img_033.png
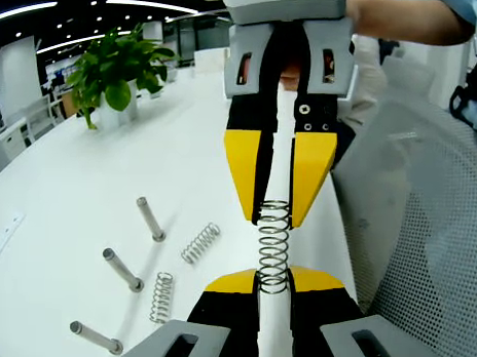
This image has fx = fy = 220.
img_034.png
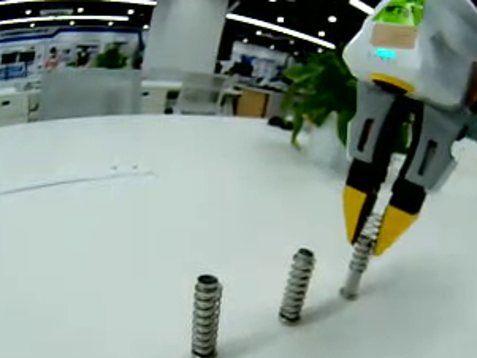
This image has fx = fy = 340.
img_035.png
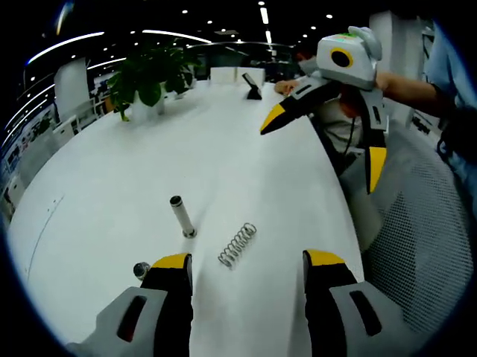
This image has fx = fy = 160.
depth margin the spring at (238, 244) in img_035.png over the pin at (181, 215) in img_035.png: 23 mm.
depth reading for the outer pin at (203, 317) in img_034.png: 176 mm.
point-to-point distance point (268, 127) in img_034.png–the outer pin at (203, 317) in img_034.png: 1016 mm.
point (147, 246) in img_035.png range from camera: 150 mm.
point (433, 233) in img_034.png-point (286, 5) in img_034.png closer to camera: Point (433, 233) in img_034.png.
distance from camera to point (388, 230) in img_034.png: 233 mm.
